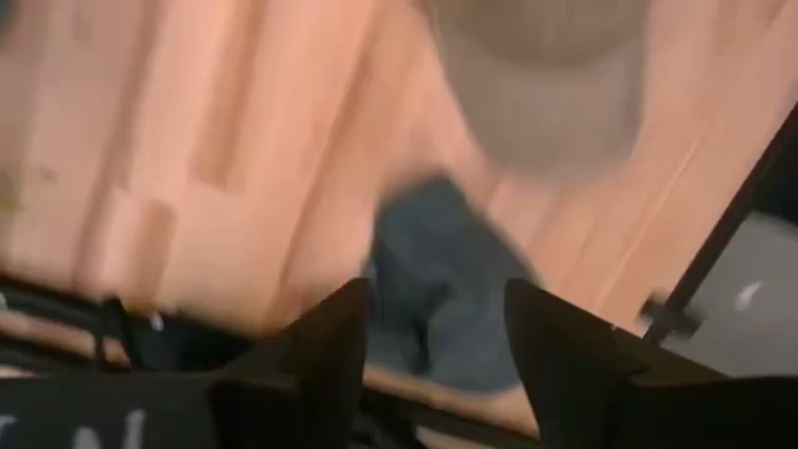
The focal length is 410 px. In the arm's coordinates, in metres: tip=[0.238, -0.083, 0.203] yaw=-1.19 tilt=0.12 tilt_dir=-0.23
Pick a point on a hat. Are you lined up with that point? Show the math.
Hat: pixel (541, 56)
Spot straight below the gripper: (397, 183)
Offset right in the picture ≈ 0.111 m
Offset up in the picture ≈ 0.096 m
Picture right, in the arm's axes = (cos(yaw), sin(yaw)) = (cos(-1.19), sin(-1.19)) = (0.372, -0.928)
Picture up, in the arm's axes = (-sin(yaw), cos(yaw)) = (0.928, 0.372)
Move = offset right × picture right + offset up × picture up = 0.111 × (0.372, -0.928) + 0.096 × (0.928, 0.372) = (0.130, -0.067) m
Target = tip + move = (0.238, -0.083) + (0.130, -0.067) = (0.368, -0.150) m
Length of the move = √(0.130² + (-0.067)²) = 0.146 m
Lined up (within 0.02 m)? 0.146 ≥ 0.02, so no
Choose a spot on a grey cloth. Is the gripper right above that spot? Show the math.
Grey cloth: pixel (442, 267)
Spot straight below the gripper: (397, 183)
Offset right in the picture ≈ 0.035 m
Offset up in the picture ≈ -0.068 m
Picture right, in the arm's axes = (cos(yaw), sin(yaw)) = (cos(-1.19), sin(-1.19)) = (0.372, -0.928)
Picture up, in the arm's axes = (-sin(yaw), cos(yaw)) = (0.928, 0.372)
Move = offset right × picture right + offset up × picture up = 0.035 × (0.372, -0.928) + (-0.068) × (0.928, 0.372) = (-0.050, -0.058) m
Target = tip + move = (0.238, -0.083) + (-0.050, -0.058) = (0.188, -0.141) m
Length of the move = √((-0.050)² + (-0.058)²) = 0.077 m
Lined up (within 0.02 m)? 0.077 ≥ 0.02, so no
